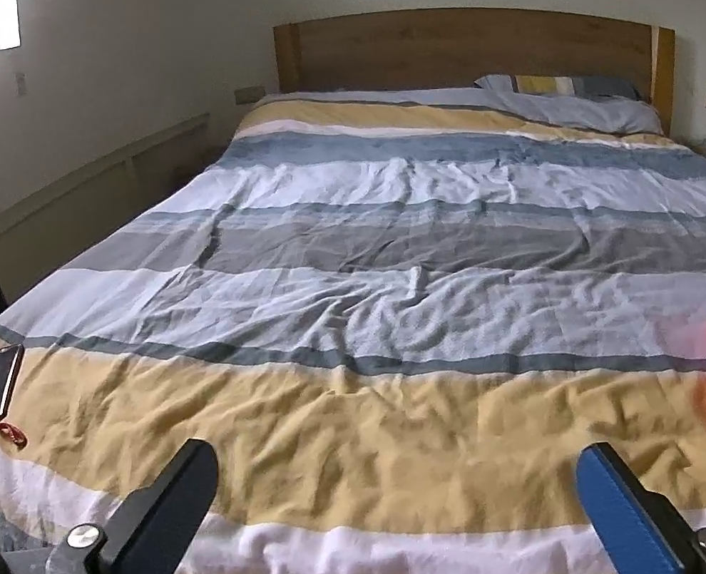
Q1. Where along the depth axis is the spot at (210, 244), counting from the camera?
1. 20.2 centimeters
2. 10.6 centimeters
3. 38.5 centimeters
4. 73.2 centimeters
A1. 4.

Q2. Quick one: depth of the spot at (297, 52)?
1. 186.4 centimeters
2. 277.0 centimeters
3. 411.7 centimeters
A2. 1.

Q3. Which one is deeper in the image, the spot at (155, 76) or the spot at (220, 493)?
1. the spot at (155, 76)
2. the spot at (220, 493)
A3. 1.

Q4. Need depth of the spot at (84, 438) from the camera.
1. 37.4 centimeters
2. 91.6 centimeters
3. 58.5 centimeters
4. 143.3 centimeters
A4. 1.

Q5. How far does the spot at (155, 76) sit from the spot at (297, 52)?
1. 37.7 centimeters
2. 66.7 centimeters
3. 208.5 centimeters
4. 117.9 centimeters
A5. 2.

